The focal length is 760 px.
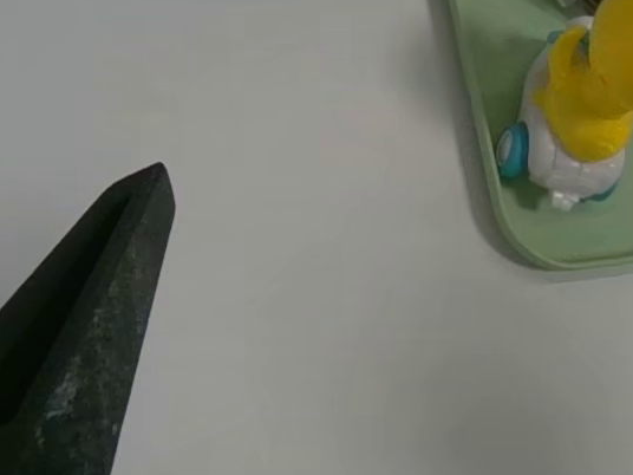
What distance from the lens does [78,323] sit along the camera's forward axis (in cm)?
9.0

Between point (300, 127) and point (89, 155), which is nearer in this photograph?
point (89, 155)

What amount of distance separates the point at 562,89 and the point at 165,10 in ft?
0.59

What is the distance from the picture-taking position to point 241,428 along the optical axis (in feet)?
1.00

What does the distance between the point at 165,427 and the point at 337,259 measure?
97 mm

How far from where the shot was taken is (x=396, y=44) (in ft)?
1.20

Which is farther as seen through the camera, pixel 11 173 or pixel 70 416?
pixel 11 173

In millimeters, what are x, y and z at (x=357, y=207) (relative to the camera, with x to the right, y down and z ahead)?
(19, -13, 340)

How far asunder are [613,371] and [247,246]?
17.9 cm

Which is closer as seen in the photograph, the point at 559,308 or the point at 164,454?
the point at 164,454

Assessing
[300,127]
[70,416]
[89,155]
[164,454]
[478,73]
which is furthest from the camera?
[478,73]

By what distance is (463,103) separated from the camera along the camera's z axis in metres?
0.37

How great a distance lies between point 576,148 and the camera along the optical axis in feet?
1.05

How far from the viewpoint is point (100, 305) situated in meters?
0.10

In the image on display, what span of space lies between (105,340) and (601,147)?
271 millimetres

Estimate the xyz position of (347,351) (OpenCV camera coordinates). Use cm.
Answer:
(1.4, 4.8, 32.2)

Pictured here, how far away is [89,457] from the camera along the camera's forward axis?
91 mm

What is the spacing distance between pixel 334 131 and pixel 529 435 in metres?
0.16

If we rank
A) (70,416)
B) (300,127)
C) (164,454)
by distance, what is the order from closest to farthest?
(70,416) → (164,454) → (300,127)

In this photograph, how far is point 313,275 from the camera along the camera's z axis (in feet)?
1.07

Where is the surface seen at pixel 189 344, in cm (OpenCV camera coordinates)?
(-4.9, 4.2, 30.9)

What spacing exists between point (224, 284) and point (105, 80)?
0.330ft

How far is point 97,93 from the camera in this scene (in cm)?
32.7
